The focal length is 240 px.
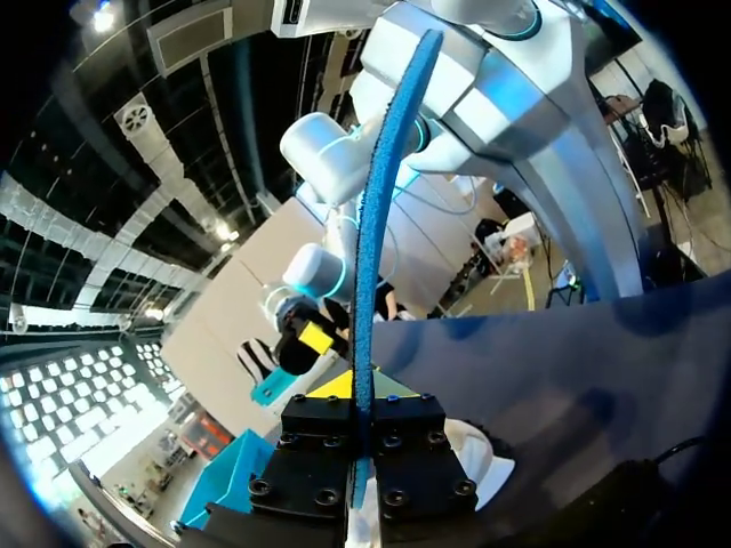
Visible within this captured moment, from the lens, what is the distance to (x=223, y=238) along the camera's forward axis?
5732 mm

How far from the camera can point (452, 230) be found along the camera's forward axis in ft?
8.632

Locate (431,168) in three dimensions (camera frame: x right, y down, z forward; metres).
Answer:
(0.176, -0.291, 0.567)

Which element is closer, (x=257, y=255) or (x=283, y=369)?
(x=283, y=369)

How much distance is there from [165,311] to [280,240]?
5926 mm

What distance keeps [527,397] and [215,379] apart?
267.9 cm

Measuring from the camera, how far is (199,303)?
79.90 inches

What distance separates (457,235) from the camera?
8.677ft

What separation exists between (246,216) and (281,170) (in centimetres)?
167.1

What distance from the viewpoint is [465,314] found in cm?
204.4

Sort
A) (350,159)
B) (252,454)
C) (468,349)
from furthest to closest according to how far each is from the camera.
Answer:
(252,454) > (468,349) > (350,159)

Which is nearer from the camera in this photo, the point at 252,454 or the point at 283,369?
the point at 283,369

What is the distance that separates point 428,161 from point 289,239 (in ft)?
5.971

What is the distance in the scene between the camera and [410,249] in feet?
8.197

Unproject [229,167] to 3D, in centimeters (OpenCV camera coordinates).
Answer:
(-306.3, -256.0, 444.6)

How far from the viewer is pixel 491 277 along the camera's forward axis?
84.79 inches

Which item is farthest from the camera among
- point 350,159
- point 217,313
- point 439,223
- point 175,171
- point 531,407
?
point 175,171

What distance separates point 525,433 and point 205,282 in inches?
292.34

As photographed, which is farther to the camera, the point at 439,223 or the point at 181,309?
the point at 181,309

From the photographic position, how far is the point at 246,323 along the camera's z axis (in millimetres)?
2110

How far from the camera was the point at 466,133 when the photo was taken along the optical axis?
39.3 centimetres

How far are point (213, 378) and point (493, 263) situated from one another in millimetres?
3018

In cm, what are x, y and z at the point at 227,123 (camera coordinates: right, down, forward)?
(-267.8, -307.6, 346.7)
